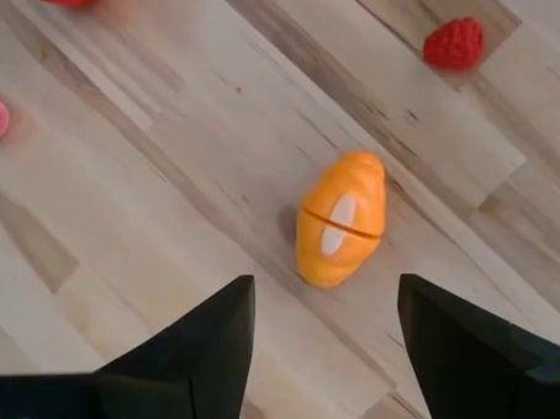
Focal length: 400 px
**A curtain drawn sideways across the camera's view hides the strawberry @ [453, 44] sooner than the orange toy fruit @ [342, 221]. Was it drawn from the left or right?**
right

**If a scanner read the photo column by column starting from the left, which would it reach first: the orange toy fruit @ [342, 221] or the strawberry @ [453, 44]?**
the orange toy fruit

